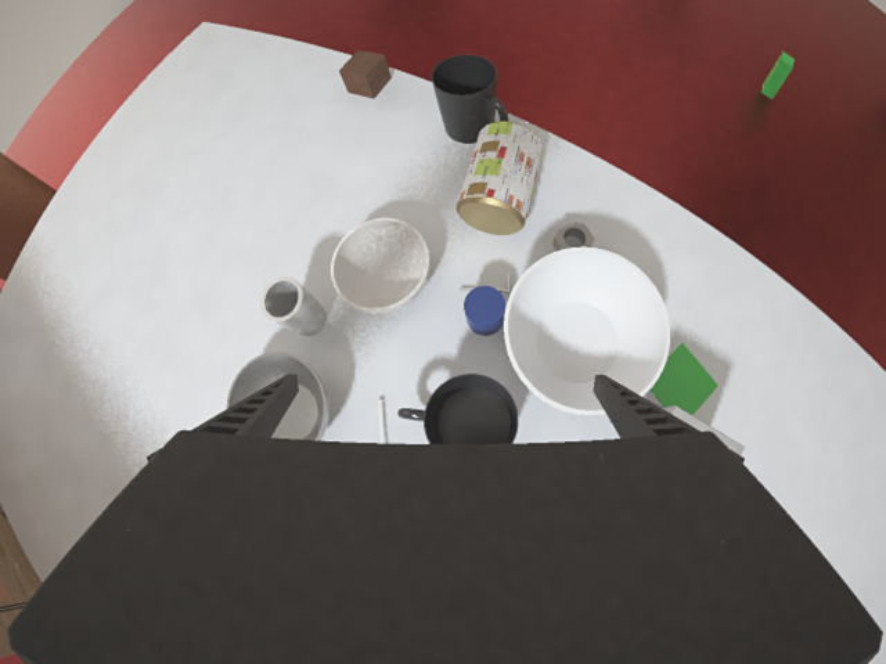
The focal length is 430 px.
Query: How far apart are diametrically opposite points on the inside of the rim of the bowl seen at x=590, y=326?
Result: 15 cm.
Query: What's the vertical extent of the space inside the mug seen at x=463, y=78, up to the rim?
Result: 9 cm.
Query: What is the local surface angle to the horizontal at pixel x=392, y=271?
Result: 0°.
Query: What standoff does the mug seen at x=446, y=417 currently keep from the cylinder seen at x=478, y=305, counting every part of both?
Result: 5 cm.
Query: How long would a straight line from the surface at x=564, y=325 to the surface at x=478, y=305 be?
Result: 9 cm.
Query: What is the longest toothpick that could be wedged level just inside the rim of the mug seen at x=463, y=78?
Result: 7 cm.
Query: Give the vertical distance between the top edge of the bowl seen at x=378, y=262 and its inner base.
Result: 4 cm.
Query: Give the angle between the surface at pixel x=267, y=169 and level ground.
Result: 0°.
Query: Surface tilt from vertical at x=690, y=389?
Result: 90°.
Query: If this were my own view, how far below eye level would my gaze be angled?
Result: 74°.
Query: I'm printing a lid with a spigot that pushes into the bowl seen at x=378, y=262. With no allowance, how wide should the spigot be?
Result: 10 cm.
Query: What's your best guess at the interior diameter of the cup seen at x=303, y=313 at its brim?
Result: 4 cm.
